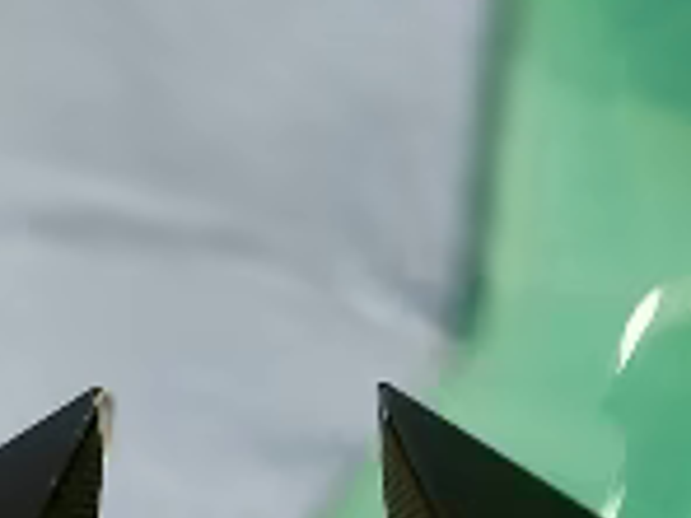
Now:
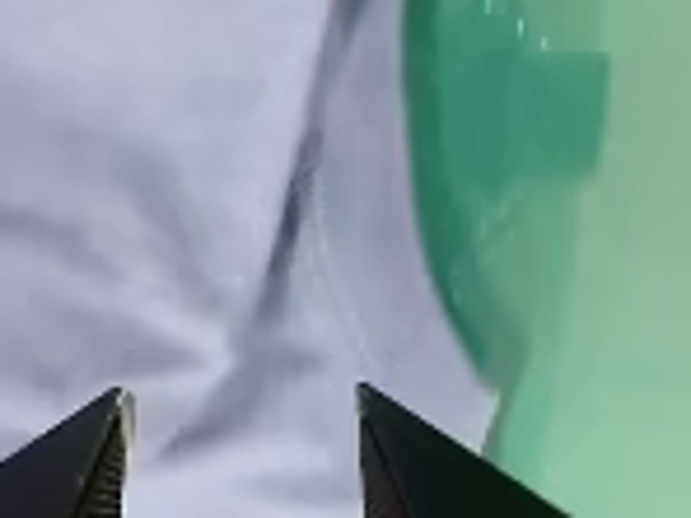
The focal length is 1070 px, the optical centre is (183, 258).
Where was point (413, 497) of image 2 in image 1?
on the gripper
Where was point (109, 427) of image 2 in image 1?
on the gripper
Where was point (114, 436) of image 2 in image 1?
on the gripper
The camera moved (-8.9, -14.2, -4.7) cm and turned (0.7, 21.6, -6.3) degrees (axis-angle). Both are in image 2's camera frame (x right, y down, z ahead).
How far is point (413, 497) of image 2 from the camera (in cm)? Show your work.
Match in image 1: it moves with the camera, so can't triangulate
Depth by eye: about 13.2 cm
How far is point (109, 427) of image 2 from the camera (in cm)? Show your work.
Match in image 1: it moves with the camera, so can't triangulate
Depth by eye: about 14.9 cm
